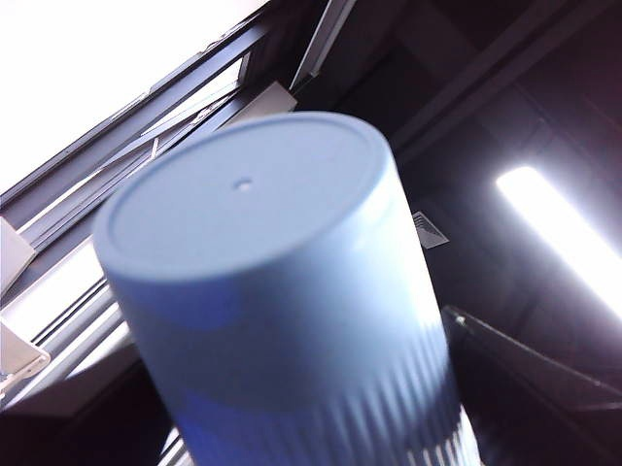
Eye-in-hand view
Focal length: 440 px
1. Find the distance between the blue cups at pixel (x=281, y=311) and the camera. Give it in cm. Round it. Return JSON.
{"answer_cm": 7}
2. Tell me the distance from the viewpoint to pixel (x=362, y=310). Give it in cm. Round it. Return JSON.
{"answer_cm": 8}
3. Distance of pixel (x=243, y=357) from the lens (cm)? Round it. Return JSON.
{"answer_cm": 8}
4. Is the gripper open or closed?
It's not possible to tell, because the gripper's jaws can't be seen clearly.
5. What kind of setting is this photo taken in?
It is indoors, looking up toward a dark ceiling with a long bright light and bright windows.
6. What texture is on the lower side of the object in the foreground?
Narrow vertical ridges
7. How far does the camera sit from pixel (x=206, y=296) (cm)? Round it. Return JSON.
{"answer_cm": 7}
